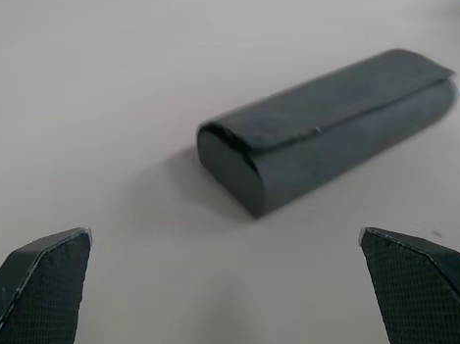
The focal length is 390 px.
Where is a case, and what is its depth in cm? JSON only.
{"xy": [329, 127], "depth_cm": 19.1}
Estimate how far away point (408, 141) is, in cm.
24.8
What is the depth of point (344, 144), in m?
0.196
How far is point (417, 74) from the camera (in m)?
0.223
